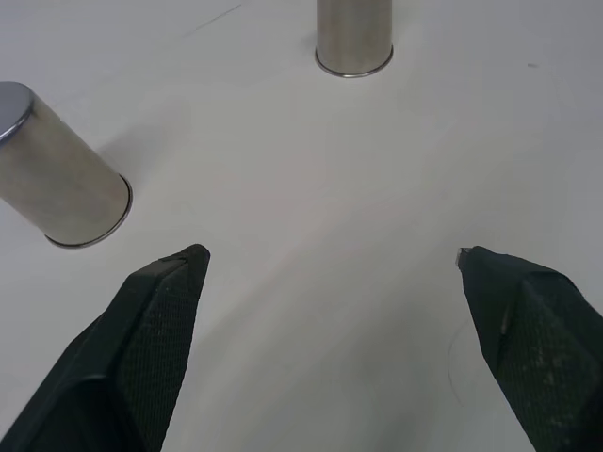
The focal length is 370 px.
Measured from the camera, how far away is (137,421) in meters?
0.061

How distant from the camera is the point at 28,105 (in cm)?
17.2

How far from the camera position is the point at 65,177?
197mm

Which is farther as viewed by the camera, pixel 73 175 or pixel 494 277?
pixel 73 175

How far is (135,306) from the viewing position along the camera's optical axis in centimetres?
6.6

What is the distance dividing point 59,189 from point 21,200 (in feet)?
0.064

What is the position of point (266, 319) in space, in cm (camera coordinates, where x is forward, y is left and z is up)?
(18.6, 1.8, -4.6)

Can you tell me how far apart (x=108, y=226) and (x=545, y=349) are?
235 mm

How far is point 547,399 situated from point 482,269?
3.0 cm

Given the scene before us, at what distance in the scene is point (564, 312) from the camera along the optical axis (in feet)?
0.210

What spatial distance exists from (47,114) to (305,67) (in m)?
0.176

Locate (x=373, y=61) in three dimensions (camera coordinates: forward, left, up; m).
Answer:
(0.265, -0.052, 0.119)

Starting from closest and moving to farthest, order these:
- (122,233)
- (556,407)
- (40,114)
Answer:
(556,407)
(40,114)
(122,233)

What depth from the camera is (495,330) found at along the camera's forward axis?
0.268 ft

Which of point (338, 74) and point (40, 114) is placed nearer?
point (40, 114)

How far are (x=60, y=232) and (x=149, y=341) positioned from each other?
0.629ft

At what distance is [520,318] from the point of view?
0.237ft

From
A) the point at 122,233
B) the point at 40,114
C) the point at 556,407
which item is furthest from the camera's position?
the point at 122,233

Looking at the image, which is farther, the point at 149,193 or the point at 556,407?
the point at 149,193

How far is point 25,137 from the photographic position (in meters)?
0.172

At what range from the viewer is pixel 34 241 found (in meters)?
0.237

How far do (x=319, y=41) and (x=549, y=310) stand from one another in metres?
0.253

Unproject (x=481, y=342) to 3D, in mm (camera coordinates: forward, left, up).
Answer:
(88, -43, -28)
